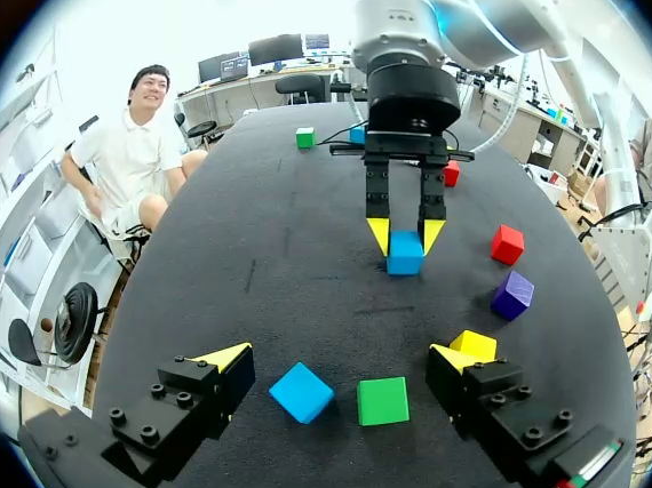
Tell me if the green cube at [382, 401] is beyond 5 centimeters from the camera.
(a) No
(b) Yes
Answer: b
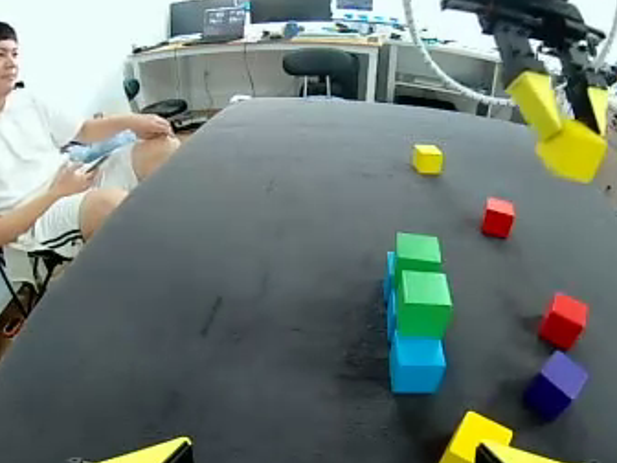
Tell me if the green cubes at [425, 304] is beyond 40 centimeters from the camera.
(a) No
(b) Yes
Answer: a
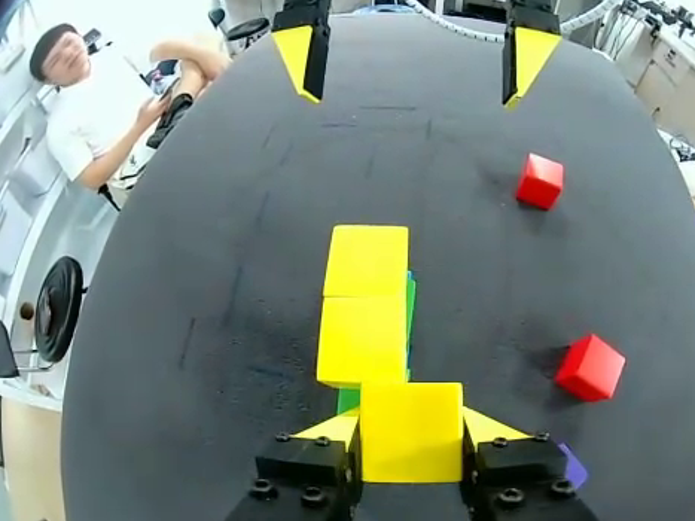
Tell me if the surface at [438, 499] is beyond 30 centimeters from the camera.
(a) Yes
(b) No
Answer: b
